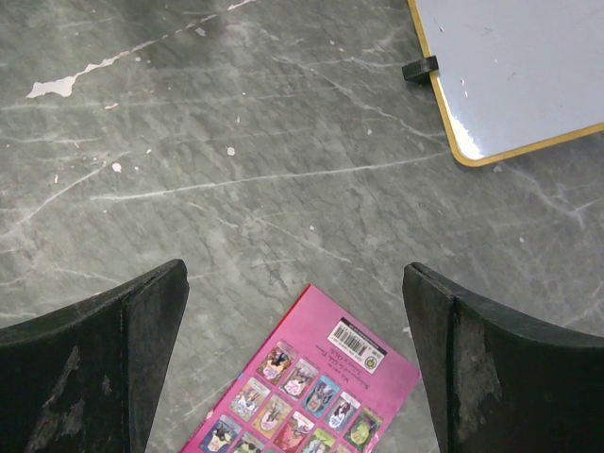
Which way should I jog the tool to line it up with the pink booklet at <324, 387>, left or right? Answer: Right
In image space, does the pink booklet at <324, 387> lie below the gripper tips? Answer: Yes
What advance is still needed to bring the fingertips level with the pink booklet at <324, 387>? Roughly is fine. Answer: 1 centimeter
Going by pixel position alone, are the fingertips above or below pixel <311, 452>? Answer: Above
